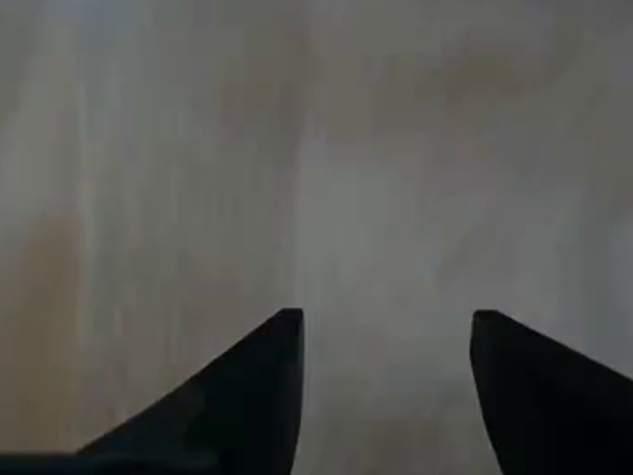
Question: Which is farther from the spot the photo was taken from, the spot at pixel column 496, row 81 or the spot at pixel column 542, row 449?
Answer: The spot at pixel column 496, row 81

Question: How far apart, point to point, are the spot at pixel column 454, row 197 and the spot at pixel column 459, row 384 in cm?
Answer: 5.0 centimeters

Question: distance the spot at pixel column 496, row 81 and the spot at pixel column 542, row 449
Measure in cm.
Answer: 11.6 centimeters

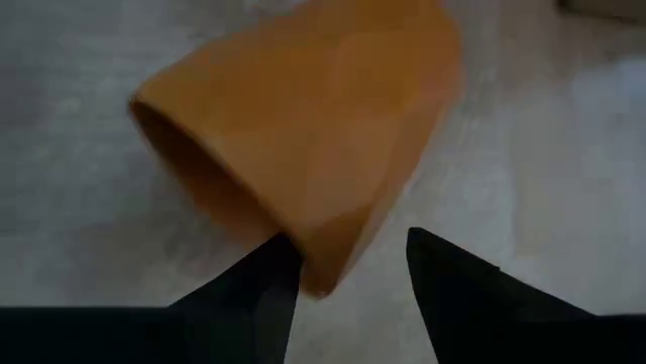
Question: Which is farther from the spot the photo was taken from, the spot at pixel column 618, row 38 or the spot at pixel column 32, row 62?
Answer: The spot at pixel column 618, row 38

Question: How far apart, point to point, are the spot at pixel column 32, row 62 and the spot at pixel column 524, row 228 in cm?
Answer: 28.5 centimeters

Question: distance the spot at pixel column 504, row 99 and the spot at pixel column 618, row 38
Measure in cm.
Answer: 17.7 centimeters

